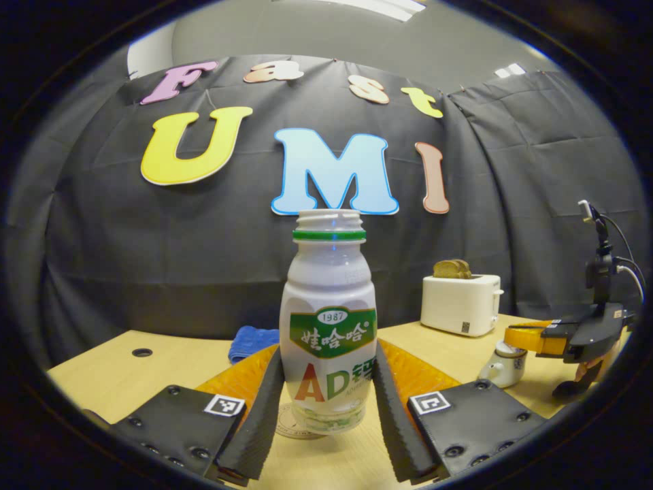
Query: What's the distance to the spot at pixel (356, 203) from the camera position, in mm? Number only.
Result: 618
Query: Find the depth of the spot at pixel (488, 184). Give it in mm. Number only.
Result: 715
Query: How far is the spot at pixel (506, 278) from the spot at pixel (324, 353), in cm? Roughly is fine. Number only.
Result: 91
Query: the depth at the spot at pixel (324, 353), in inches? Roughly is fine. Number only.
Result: 4
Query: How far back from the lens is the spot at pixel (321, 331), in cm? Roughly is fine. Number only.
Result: 10
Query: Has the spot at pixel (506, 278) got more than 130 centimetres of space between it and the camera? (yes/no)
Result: No
